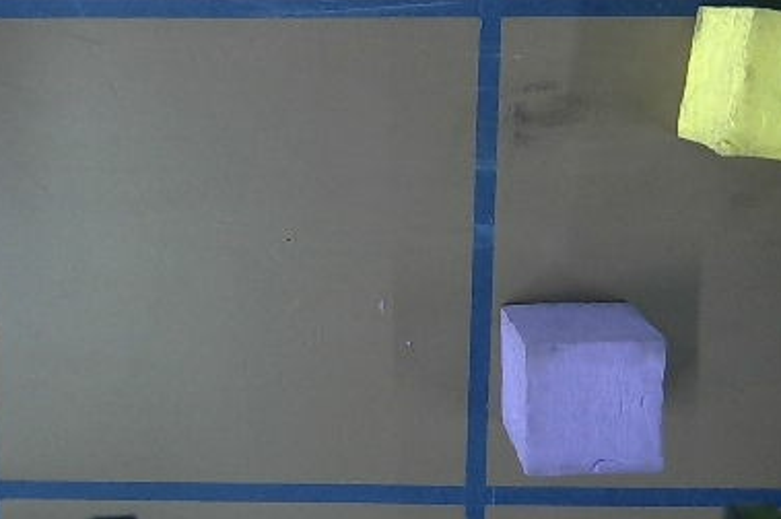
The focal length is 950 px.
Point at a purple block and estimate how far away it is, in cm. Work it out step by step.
Pixel: (584, 363)
Opposite edges: (583, 303), (583, 472)
Size in pixels = 472 - 303 = 169 px
Real size: about 7.6 cm
Depth = focal length * real size / size in pixels = 950 * 7.6 / 169 = 42.7 cm
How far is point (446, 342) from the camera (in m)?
0.459
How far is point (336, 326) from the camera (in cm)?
45.9
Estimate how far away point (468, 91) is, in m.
0.438
